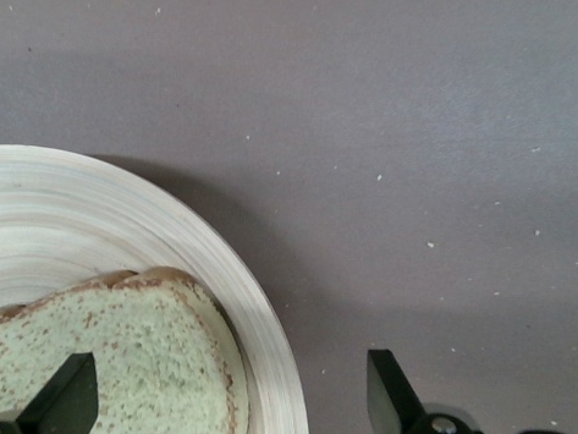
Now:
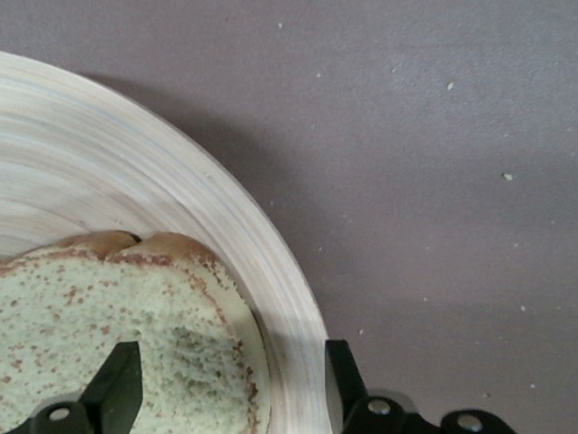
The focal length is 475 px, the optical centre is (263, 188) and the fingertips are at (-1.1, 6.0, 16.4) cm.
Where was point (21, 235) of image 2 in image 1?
[51, 284]
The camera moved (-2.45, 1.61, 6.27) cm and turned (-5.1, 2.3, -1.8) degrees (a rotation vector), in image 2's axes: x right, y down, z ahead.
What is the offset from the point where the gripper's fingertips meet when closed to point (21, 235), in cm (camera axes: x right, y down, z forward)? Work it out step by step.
In image 1: (51, 284)
Lens distortion: small
Corrected for the turn = (51, 284) rotated by (5.1, -2.3, 1.8) degrees = (28, 235)
Disparity in x = 28 − 21 = 7 px, too small to triangulate
Depth ≈ 18.8 cm
Right of the camera = (x − centre x) × depth ÷ focal length = (21 − 263) × 18.8 ÷ 475 = -9.6 cm
Down from the camera = (y − centre y) × depth ÷ focal length = (235 − 188) × 18.8 ÷ 475 = 1.9 cm
From the fingertips = (right, down, depth) − fingertips = (-9.6, 1.9, 18.8) − (-1.1, 6.0, 16.4) = (-8.5, -4.1, 2.4) cm
Between the fingers? no
